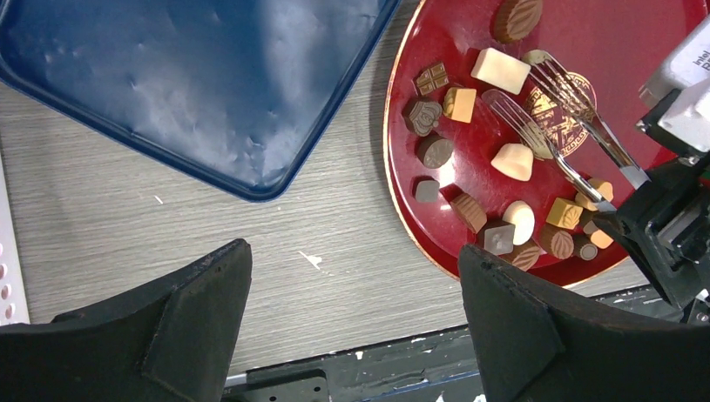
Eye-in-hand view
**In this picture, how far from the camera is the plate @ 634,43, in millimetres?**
288 millimetres

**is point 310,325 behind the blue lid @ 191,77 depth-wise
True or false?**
true

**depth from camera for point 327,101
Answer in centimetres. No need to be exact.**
26 centimetres

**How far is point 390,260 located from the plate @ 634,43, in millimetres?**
258 millimetres

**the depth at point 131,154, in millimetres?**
250 millimetres

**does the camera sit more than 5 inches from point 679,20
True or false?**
true

